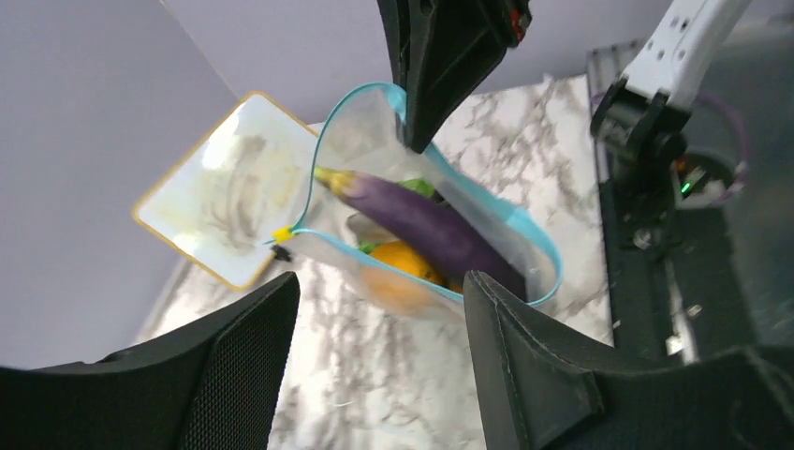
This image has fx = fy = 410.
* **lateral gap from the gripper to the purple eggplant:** 0.028 meters to the right
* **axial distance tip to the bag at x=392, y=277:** 0.071 meters
